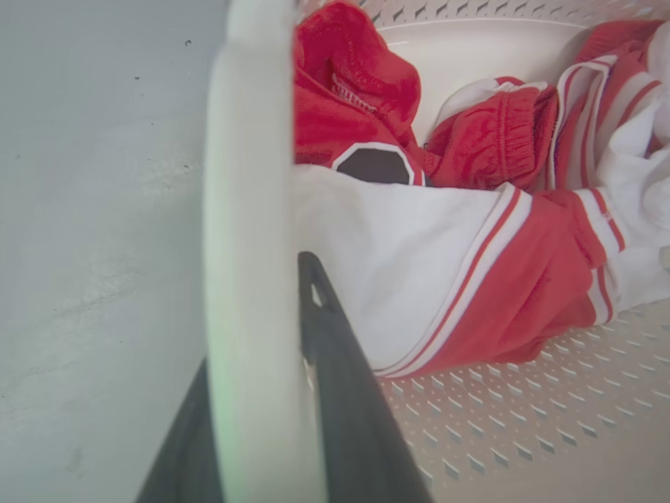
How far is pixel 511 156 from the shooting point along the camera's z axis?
0.718 feet

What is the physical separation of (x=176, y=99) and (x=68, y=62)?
0.065m

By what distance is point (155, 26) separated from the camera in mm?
187

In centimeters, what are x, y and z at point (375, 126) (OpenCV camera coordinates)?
(2.1, -6.6, 18.3)

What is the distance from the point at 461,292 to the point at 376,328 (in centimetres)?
5.0

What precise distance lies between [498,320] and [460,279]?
3.4 centimetres

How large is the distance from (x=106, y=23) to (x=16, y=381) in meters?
0.218

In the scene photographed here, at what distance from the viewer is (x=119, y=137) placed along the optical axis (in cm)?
19.5

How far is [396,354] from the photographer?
187mm

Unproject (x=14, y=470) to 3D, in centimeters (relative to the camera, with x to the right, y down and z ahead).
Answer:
(-20.0, 13.9, 18.6)

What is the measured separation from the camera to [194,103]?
0.201 metres

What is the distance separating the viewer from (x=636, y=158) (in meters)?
0.204

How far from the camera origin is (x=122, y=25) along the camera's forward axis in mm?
182

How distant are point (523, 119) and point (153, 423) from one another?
29.6cm

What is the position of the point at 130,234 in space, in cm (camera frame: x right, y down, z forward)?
(-13.0, -1.1, 20.3)

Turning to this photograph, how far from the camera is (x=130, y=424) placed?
199 mm

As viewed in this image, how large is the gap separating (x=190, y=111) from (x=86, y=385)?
0.586 ft

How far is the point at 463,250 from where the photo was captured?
0.191 m
